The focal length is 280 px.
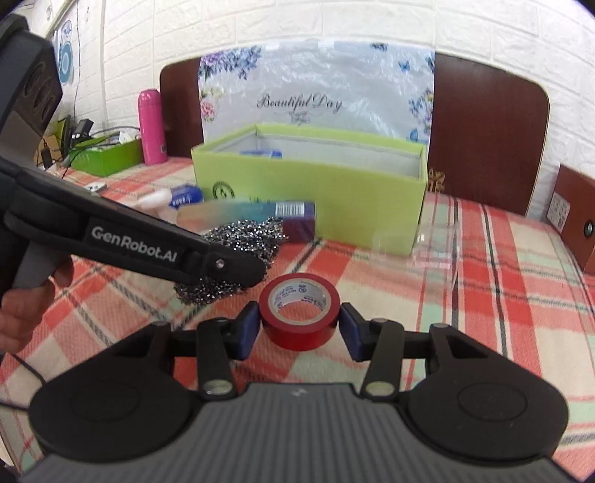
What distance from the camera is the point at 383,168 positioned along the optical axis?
38.1cm

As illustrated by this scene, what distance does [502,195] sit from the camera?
37.3 cm

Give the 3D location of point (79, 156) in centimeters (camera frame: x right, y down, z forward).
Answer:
(-62.6, -24.3, 57.6)

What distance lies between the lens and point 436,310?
0.213 metres

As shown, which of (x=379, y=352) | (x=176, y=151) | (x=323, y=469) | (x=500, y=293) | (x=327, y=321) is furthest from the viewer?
(x=176, y=151)

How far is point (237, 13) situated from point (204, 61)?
13.2cm

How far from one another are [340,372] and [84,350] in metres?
0.200

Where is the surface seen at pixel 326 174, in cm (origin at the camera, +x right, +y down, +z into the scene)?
(2.7, -6.6, 26.1)

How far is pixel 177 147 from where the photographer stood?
0.641m

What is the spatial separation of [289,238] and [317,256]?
0.034 metres

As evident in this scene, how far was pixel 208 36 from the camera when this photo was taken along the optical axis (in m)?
0.475

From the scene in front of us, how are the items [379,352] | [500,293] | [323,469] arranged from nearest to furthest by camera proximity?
[323,469] → [379,352] → [500,293]

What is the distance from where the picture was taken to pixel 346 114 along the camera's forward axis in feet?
1.428

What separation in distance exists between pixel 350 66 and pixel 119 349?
0.480 metres

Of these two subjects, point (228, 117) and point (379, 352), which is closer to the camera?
point (379, 352)

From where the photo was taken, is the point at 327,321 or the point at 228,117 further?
the point at 228,117

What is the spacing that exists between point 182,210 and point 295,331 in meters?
0.212

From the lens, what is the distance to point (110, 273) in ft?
0.816

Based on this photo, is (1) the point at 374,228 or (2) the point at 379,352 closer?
(2) the point at 379,352

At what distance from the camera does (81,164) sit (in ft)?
1.906

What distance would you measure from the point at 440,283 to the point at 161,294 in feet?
0.862

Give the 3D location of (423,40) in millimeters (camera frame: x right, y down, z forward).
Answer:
(206, -333, 331)

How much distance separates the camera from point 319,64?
1.337 ft
